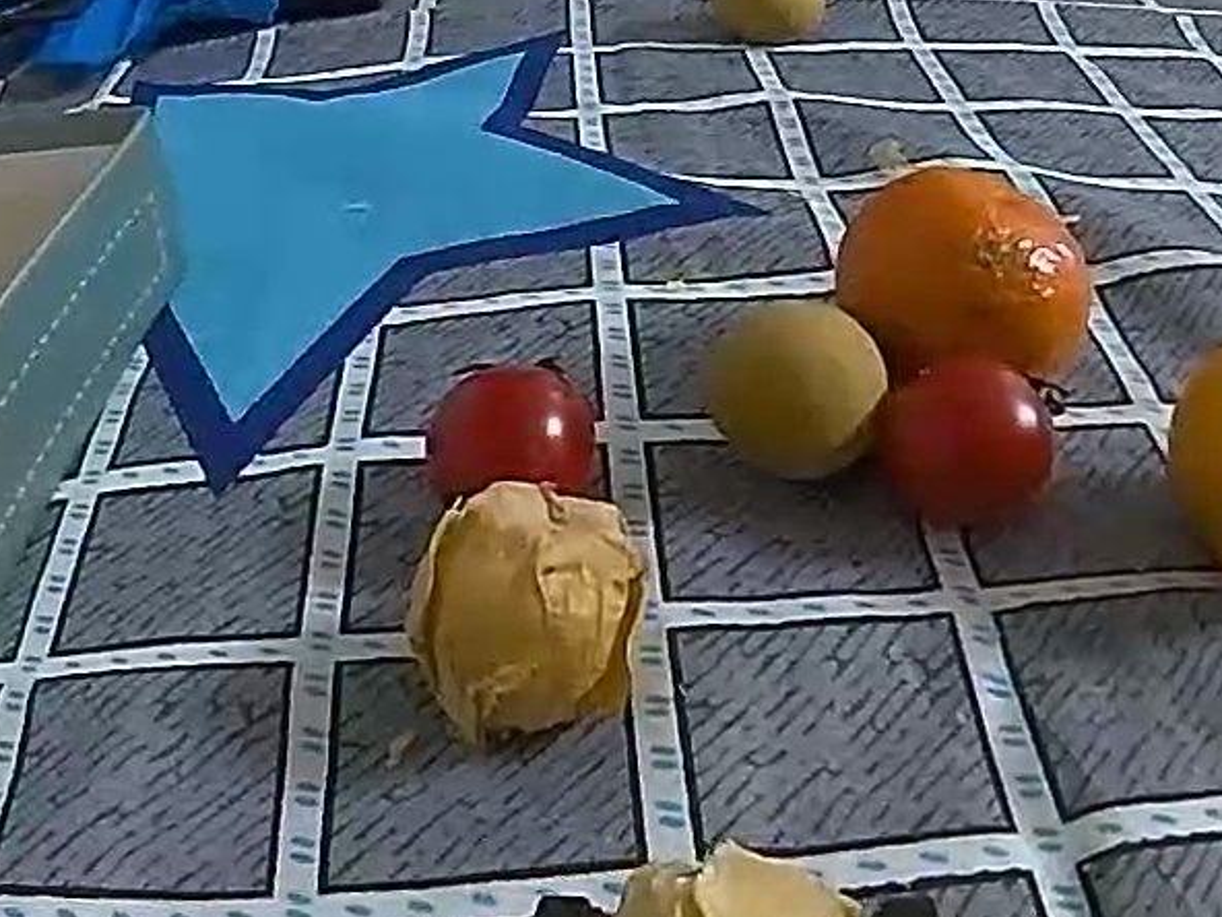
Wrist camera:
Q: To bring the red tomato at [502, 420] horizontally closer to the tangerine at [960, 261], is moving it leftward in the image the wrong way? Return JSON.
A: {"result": "yes"}
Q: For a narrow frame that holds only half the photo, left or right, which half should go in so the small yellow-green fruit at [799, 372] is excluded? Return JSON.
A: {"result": "left"}
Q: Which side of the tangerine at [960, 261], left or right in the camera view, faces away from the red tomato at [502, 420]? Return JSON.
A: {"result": "right"}
